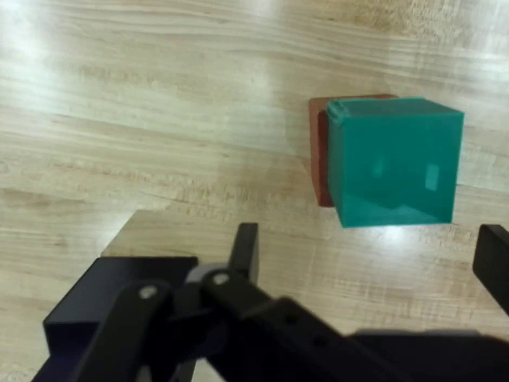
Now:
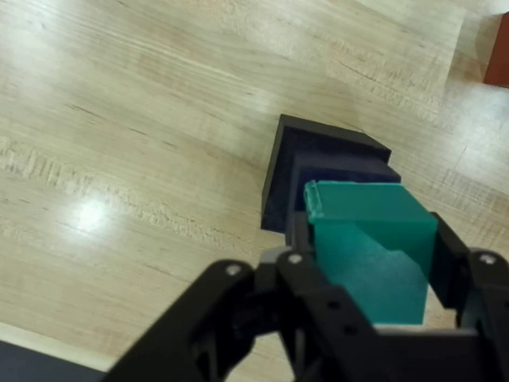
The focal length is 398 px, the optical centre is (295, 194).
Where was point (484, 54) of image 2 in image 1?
[301, 148]
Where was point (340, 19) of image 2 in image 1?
[124, 150]
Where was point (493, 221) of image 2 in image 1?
[374, 311]
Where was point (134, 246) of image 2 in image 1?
out of view
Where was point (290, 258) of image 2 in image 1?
on the gripper
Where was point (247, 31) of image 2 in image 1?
[29, 184]
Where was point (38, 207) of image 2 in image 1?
out of view
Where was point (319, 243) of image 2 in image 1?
moved
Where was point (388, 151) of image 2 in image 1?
hidden
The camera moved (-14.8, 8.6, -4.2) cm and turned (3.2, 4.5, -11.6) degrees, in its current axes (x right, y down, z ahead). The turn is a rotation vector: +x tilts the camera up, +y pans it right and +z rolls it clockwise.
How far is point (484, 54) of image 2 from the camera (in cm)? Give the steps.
In image 1: (301, 148)
Lens distortion: small
Corrected for the turn = (301, 148) rotated by (-3.2, -4.5, 11.6) degrees = (277, 169)
Shift in x = 277 - 484 = -207 px
Pixels from centre = 277 - 295 = -18 px
Depth = (focal length × move right - pixels from centre × move ahead) / shift = (398 × (-14.8) - (-18) × (-4.2)) / (-207) = (-5890.4 - 75.6) / (-207) = -5966 / (-207) = 28.8 cm
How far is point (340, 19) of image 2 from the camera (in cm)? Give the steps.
In image 1: (124, 150)
Lens distortion: small
Corrected for the turn = (124, 150) rotated by (-3.2, -4.5, 11.6) degrees = (98, 133)
Shift in x = 98 - 340 = -242 px
Pixels from centre = 98 - 295 = -197 px
Depth = (focal length × move right - pixels from centre × move ahead) / shift = (398 × (-14.8) - (-197) × (-4.2)) / (-242) = (-5890.4 - 827.4) / (-242) = -6717.8 / (-242) = 27.8 cm
